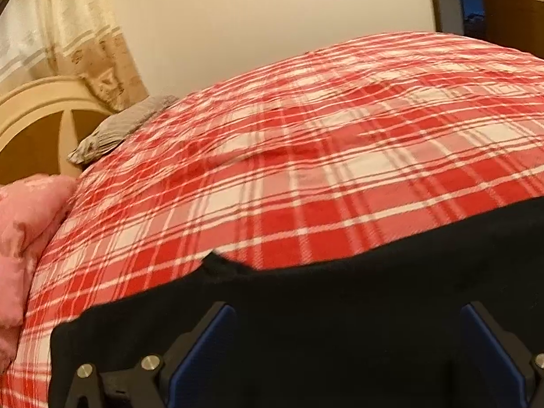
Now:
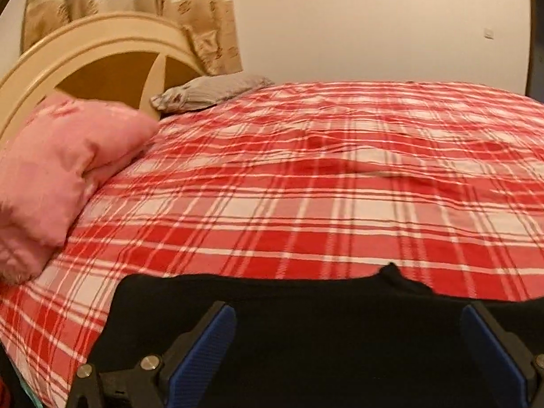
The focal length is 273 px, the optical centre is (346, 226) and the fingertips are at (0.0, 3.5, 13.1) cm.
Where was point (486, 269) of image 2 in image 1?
[330, 225]
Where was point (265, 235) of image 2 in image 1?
[139, 256]
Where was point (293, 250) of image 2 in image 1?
[155, 262]
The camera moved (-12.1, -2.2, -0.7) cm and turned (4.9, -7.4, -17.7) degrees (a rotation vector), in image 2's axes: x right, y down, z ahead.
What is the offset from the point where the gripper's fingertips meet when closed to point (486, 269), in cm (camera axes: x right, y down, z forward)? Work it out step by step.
In image 1: (330, 225)
Lens distortion: too large to triangulate
Estimated depth ≈ 23.4 cm
Right of the camera ≈ 13.5 cm
Down from the camera ≈ 4.1 cm
Offset = (right, down, depth) − fingertips = (13.5, 4.1, 23.4) − (0.0, 3.5, 13.1) = (13.5, 0.6, 10.3) cm
Between the fingers? no
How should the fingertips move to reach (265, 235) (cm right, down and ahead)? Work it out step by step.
In image 1: (139, 256)
Lens distortion: too large to triangulate
Estimated depth ≈ 28.2 cm
Right of the camera ≈ -8.6 cm
Down from the camera ≈ 0.9 cm
Offset = (right, down, depth) − fingertips = (-8.6, 0.9, 28.2) − (0.0, 3.5, 13.1) = (-8.6, -2.6, 15.1) cm
Between the fingers? no
